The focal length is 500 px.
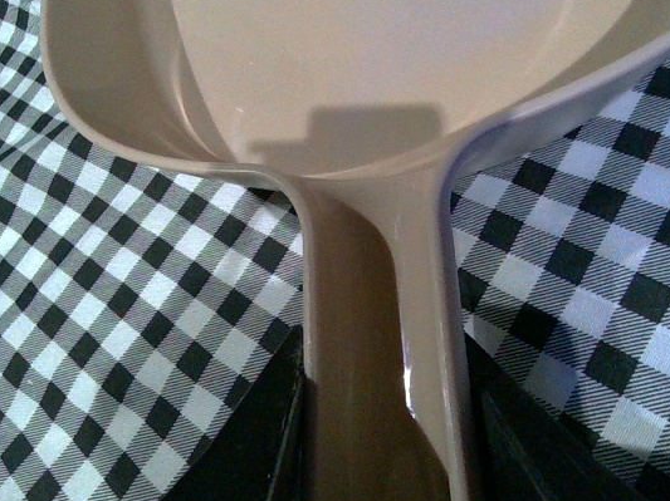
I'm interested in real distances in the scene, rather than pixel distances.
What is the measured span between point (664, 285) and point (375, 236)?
0.086 metres

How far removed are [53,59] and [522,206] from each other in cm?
14.9

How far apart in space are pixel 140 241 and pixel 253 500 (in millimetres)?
152

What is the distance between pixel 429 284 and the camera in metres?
0.085

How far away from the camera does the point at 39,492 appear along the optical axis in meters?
0.171

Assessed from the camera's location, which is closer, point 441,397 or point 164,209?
point 441,397

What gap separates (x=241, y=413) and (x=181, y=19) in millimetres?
178

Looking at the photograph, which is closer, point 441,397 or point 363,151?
point 441,397

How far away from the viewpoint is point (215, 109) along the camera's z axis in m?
0.188

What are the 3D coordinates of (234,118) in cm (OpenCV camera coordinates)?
(-3.7, -4.9, 18.6)

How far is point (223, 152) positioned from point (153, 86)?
0.038 metres

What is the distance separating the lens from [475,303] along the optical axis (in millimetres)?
146

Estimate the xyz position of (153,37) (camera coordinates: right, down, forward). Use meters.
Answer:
(-0.072, -0.085, 0.195)

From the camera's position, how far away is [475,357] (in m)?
0.088

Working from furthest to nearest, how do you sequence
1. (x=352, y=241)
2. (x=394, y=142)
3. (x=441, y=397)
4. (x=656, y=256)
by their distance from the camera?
(x=394, y=142) → (x=656, y=256) → (x=352, y=241) → (x=441, y=397)

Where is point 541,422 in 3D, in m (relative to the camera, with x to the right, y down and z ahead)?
(0.030, 0.025, 0.073)

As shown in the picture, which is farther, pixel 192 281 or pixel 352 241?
pixel 192 281

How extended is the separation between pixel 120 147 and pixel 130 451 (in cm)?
10.1

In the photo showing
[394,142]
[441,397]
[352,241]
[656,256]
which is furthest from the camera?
[394,142]

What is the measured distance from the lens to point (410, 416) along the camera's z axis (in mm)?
86

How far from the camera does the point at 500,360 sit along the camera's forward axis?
13.8cm

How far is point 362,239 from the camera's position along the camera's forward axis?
0.100 metres

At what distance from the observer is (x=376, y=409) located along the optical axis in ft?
0.293
